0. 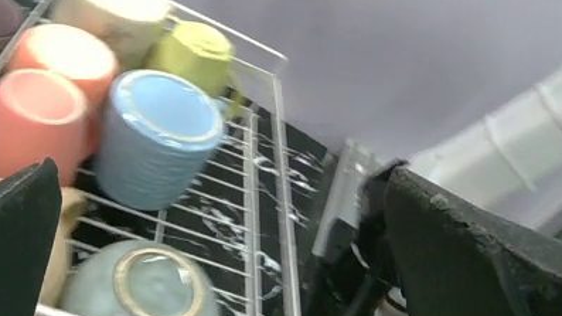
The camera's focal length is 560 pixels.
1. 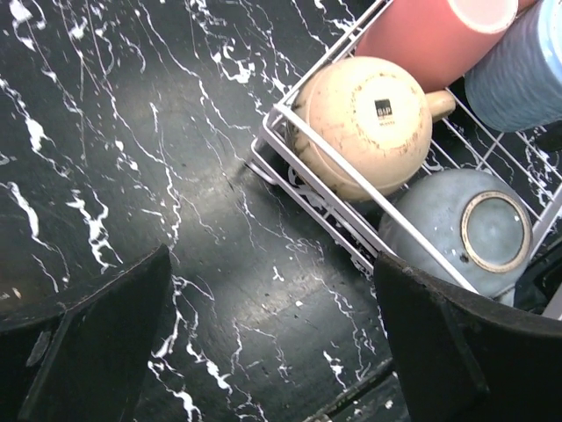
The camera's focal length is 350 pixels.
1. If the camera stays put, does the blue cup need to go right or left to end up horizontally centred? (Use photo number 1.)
left
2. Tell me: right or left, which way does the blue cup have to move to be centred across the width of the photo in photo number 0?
right
